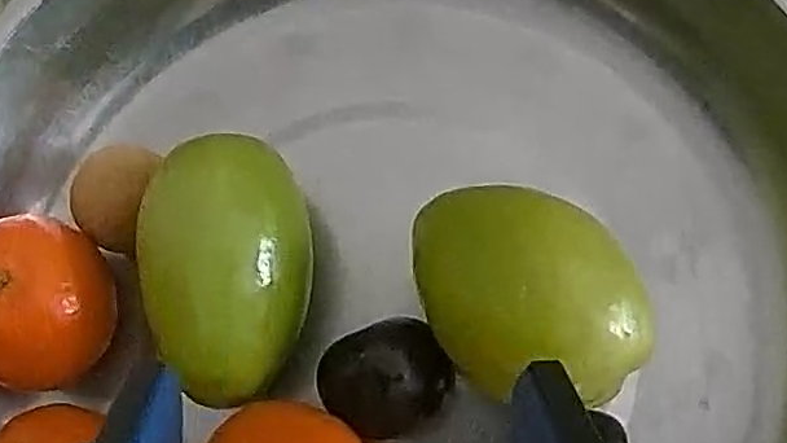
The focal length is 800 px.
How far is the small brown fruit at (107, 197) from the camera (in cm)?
18.3
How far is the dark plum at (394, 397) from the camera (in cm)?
16.0
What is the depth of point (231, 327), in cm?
15.1
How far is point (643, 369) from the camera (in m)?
0.160
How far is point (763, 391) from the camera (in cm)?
15.1
